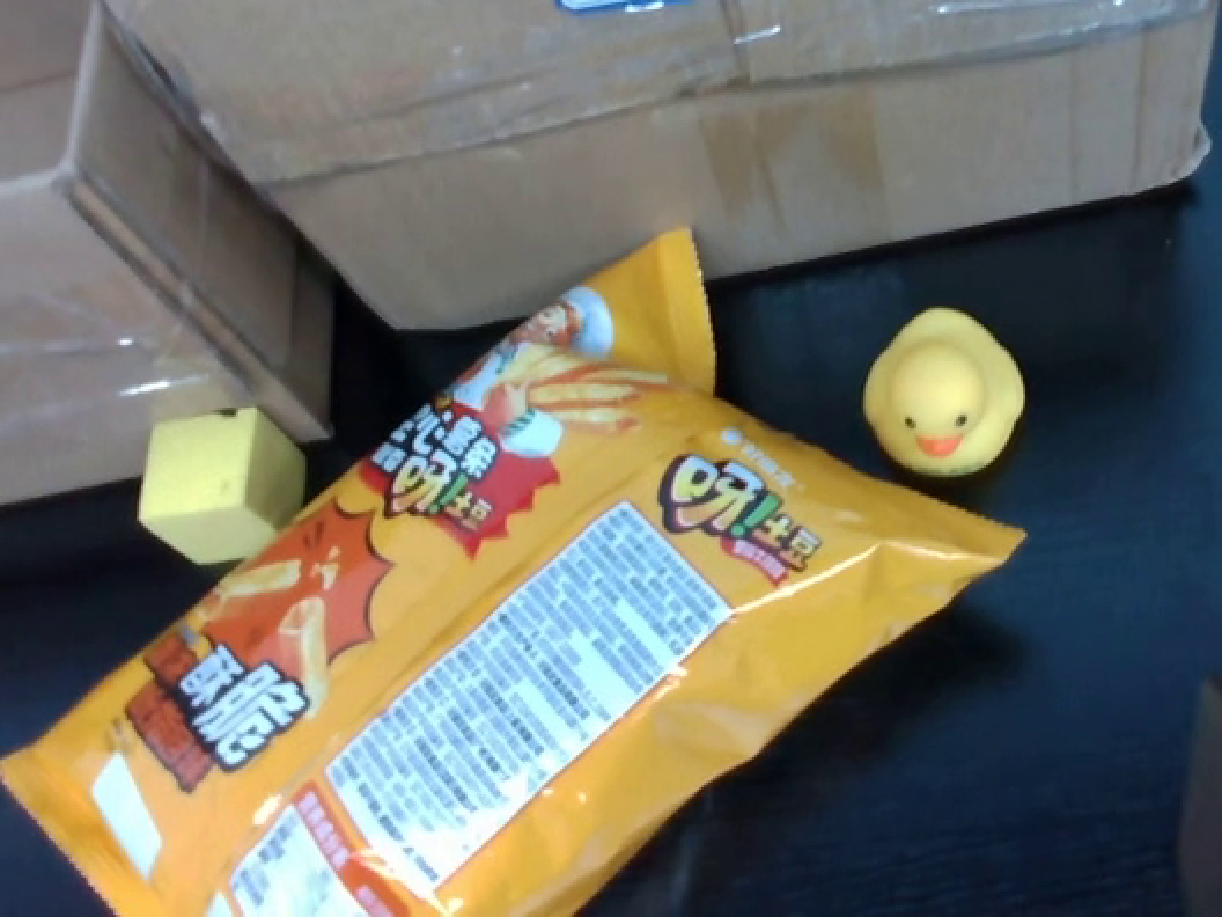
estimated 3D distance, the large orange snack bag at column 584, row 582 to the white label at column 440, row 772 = 0.057 m.
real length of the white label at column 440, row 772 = 0.101 m.
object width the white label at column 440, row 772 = 0.041 m.
